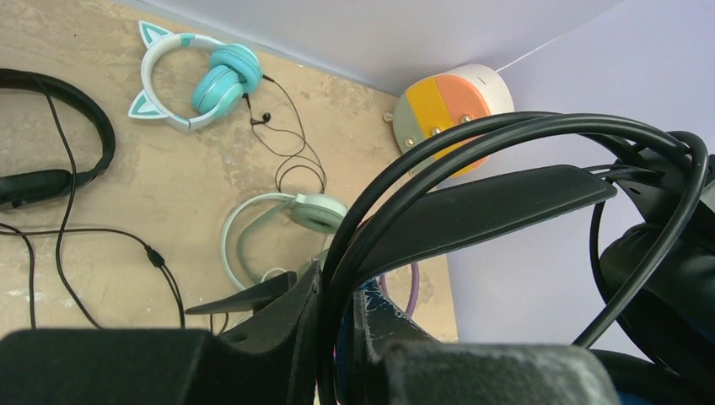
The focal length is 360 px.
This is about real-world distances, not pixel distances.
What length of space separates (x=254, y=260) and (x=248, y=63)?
1.094 ft

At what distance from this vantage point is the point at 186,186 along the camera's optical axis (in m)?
0.576

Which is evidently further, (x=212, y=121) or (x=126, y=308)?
(x=212, y=121)

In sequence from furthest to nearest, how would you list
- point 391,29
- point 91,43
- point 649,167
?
1. point 391,29
2. point 91,43
3. point 649,167

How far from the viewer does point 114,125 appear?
0.527 m

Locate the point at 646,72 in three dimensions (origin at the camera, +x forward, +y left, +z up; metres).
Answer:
(0.697, -0.551, 0.260)

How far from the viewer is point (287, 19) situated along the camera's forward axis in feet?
2.225

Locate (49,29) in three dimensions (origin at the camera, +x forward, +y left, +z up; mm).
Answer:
(501, 438, 245)

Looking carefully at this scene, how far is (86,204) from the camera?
1.593 feet

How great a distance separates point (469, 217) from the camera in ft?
0.359

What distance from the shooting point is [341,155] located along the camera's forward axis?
803mm

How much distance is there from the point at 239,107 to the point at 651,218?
65.3 centimetres

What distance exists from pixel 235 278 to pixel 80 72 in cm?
37.5

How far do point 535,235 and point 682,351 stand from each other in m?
0.731

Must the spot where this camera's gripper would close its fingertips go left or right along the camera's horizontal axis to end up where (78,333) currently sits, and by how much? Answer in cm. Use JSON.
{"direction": "left", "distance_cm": 2.0}

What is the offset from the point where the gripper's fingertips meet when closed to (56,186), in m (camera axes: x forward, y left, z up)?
(0.275, 0.356, 0.048)

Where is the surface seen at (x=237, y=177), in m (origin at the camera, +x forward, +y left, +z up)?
(0.634, 0.221, 0.050)

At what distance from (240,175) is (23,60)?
31.7 cm

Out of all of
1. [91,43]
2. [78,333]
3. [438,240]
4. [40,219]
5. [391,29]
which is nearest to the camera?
[78,333]

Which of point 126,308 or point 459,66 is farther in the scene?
point 459,66

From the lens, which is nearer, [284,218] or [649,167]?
[649,167]

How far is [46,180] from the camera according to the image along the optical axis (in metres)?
0.412

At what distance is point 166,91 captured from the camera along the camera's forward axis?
0.586 meters

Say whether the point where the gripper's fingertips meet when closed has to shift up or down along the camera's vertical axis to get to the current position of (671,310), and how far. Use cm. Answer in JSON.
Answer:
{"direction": "down", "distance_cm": 1.8}

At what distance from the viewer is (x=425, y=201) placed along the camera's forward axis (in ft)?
0.384

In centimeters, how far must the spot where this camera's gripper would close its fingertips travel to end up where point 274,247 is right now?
53.0

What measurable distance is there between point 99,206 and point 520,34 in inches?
34.34
